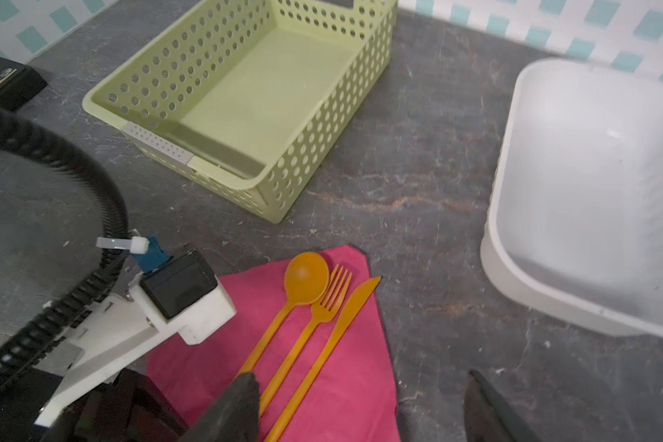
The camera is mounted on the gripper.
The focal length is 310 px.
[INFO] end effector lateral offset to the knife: 0.6 cm right
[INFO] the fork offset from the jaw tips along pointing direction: 15.1 cm
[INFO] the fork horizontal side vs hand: Left
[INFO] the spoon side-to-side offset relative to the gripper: 4.4 cm left
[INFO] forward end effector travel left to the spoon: 17.1 cm
